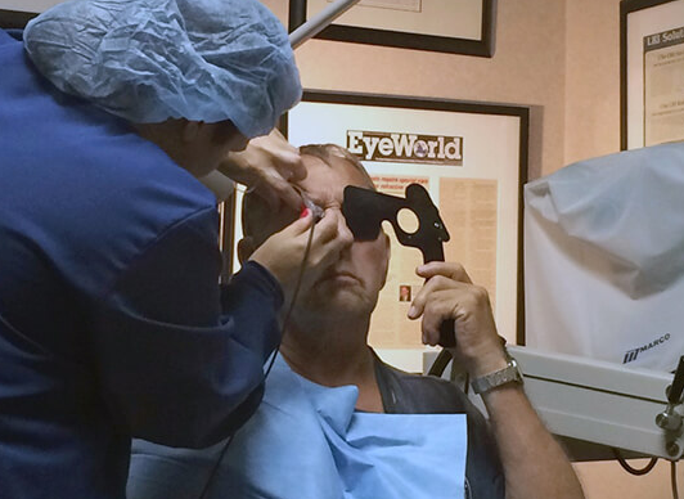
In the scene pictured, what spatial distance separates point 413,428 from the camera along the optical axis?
1551 millimetres

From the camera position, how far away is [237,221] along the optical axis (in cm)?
240

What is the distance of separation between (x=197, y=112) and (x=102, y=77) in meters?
0.11

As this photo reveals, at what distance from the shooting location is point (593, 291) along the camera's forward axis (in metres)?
1.79

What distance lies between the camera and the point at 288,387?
5.06 feet

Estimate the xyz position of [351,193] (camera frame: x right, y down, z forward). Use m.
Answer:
(0.01, -0.08, 1.58)

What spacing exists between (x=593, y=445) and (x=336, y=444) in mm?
551

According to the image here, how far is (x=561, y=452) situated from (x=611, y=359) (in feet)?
0.77

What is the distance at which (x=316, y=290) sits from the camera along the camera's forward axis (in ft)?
5.37

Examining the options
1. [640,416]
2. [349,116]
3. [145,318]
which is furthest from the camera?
[349,116]

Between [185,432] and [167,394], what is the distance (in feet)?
0.20

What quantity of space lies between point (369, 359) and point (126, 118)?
74cm

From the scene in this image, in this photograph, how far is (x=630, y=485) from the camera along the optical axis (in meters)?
2.54

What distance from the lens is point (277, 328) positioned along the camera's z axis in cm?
123

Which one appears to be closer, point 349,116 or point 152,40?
point 152,40

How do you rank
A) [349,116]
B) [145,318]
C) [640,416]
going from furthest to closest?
1. [349,116]
2. [640,416]
3. [145,318]

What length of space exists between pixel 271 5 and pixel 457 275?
109cm

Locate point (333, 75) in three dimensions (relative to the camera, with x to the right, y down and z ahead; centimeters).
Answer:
(-2, -41, 253)

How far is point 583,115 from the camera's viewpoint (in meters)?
2.78

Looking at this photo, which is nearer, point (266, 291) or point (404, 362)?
point (266, 291)

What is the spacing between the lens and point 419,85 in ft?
8.63

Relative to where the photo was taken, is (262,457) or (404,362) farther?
(404,362)

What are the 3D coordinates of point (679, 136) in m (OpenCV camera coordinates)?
(0.76, -0.25, 2.45)
